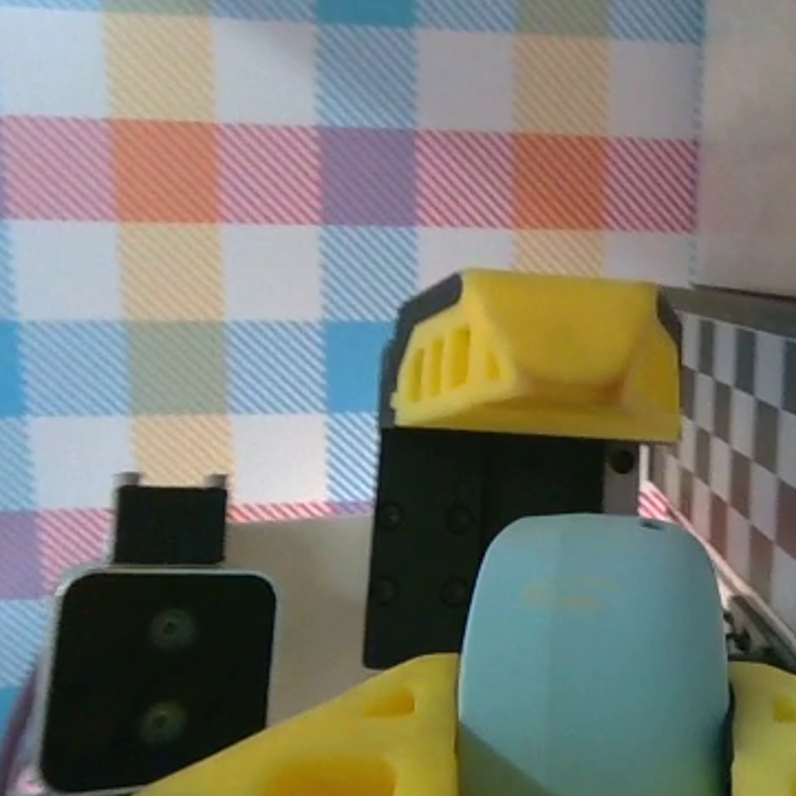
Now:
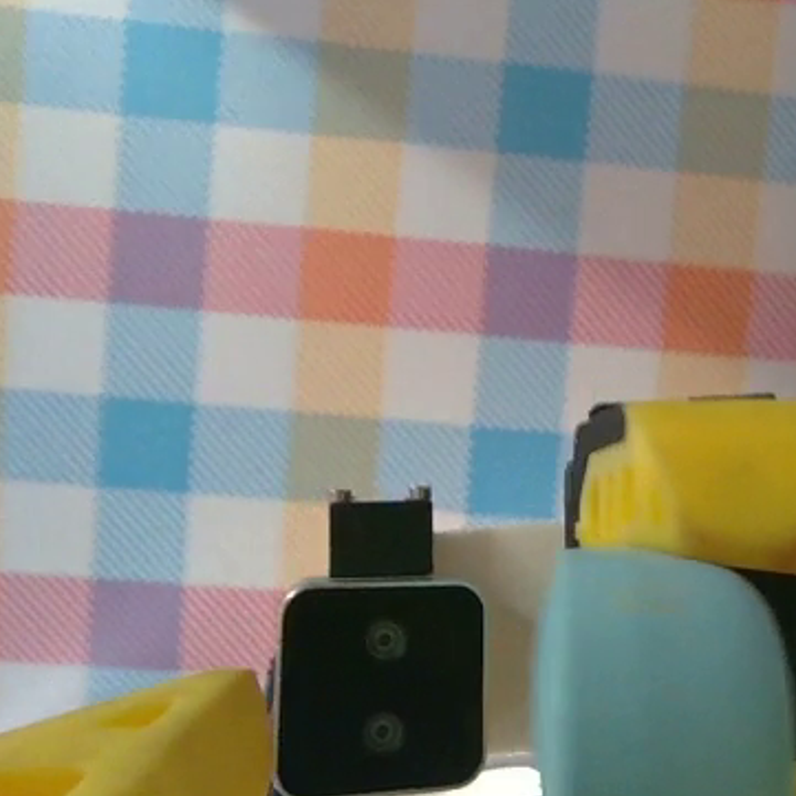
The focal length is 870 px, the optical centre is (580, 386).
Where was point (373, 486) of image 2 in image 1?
[219, 395]
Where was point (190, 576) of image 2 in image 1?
[44, 500]
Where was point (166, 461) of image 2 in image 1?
out of view
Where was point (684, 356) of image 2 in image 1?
[539, 230]
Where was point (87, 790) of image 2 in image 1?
on the gripper
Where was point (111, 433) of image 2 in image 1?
out of view
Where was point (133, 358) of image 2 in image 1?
out of view
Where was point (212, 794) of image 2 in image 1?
on the gripper
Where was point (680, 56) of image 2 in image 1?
out of view
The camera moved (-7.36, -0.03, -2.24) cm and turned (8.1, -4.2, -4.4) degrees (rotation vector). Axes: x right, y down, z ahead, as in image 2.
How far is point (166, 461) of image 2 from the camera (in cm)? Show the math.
Same point in image 1: out of view, so can't triangulate
Estimated depth ≈ 82.0 cm
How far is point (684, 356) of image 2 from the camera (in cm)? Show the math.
Same point in image 1: (539, 230)
Lens distortion: small
Corrected for the turn = (539, 230) rotated by (-8.1, 4.2, 4.4) degrees = (610, 354)
Shift in x = 610 - 684 = -74 px
Pixels from centre = 610 - 580 = 30 px
Depth = (focal length × move right - pixels from centre × move ahead) / shift = (870 × (-7.36) - 30 × (-2.24)) / (-74) = (-6403.2 - (-67.2)) / (-74) = -6336 / (-74) = 85.6 cm
